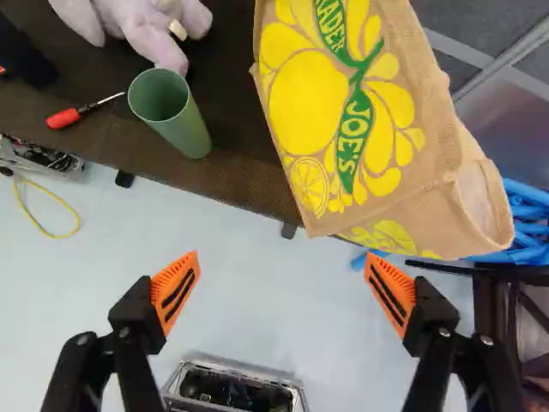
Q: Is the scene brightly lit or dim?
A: Bright
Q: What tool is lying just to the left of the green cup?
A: Screwdriver
Q: Estimate the real-world distance between the lilac plush toy seen at (141, 25) and the green cup seen at (177, 121). Measure in cm. A rough figure will do. Number only.
A: 26
Q: depth from camera for the green cup seen at (177, 121)
Measure in cm. A rough figure will do. Number only.
A: 30
Q: Measure the red-handled screwdriver seen at (69, 116) to the spot seen at (232, 172), straight line. Measure in cm. A rough figure will do. Number only.
A: 37
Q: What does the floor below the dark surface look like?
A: The floor is smooth and pale, a light grey or white.
Q: At what distance from the camera does the surface at (130, 373) appear, in cm? A rough figure will do. Number only.
A: 9
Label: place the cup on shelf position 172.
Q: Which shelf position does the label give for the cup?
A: The label gives shelf position 172.
